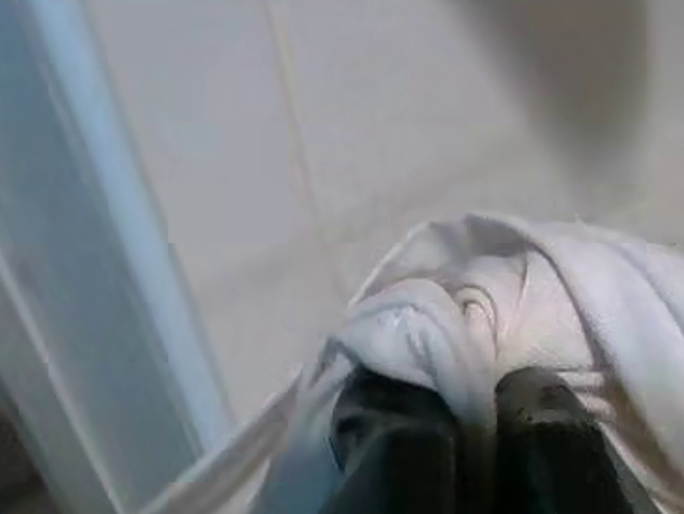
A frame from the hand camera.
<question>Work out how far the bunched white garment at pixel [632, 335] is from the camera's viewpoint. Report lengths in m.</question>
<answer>About 0.089 m from the camera.</answer>
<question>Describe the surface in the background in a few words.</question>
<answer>Pale, tile-like surface with seams</answer>
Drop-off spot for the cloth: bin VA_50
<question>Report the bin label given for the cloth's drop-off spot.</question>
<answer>The cloth's drop-off spot is bin VA_50.</answer>
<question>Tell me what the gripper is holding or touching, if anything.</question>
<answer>The gripper's dark fingers are touching a bunched white cloth.</answer>
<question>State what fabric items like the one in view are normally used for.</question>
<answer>Wearing or covering things</answer>
